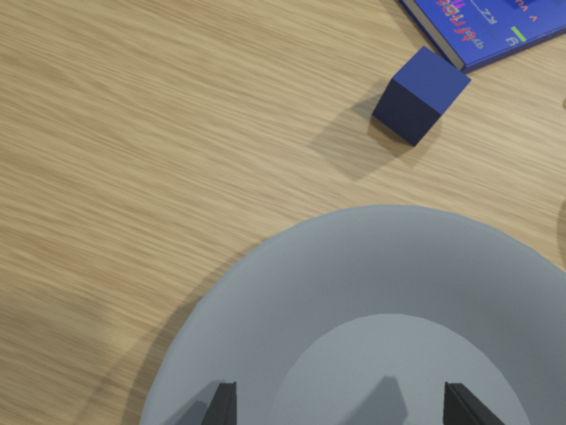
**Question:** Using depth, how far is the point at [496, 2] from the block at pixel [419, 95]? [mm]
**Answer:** Around 113 mm

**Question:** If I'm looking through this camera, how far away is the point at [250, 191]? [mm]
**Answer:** Around 176 mm

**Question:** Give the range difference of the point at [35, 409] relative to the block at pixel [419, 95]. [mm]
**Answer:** Around -36 mm

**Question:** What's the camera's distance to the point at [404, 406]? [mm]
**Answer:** Around 147 mm

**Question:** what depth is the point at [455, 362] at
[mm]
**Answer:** Around 155 mm

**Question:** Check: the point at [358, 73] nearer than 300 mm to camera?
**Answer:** Yes

